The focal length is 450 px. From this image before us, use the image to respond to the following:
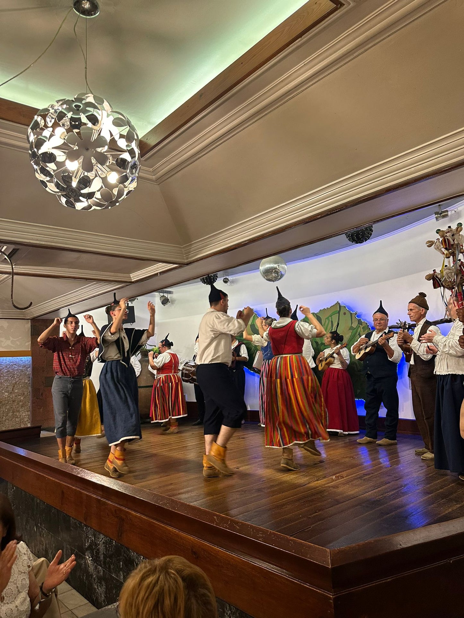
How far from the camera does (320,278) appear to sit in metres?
7.16

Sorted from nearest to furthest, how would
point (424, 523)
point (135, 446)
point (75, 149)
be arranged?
point (75, 149) → point (424, 523) → point (135, 446)

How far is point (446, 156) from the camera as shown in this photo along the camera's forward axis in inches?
98.4

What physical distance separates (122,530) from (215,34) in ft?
9.89

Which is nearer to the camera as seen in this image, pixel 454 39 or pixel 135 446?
pixel 454 39

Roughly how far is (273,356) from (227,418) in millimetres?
1662

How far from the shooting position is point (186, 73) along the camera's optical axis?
288 cm

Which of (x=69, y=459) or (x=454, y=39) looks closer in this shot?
(x=454, y=39)

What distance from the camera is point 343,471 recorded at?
148 inches

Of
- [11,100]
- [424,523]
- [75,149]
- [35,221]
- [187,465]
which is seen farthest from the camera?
[187,465]

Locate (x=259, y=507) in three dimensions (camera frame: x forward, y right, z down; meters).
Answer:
(2.90, 0.18, 1.27)

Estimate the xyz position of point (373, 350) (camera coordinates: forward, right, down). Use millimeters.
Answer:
(5273, 1644, 478)

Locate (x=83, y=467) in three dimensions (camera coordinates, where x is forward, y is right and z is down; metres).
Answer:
(4.67, -1.53, 1.64)

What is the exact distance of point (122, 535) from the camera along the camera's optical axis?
2816 mm

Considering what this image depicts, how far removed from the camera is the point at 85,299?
6988 mm

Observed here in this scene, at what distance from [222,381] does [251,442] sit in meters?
2.10

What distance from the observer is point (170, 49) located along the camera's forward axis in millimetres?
2672

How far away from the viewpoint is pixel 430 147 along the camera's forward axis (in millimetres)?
2537

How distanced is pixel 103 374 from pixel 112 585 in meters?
1.78

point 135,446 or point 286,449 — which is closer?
point 286,449

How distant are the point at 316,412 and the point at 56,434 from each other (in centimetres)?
278

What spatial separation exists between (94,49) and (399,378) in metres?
5.10

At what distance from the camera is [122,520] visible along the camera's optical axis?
282 centimetres
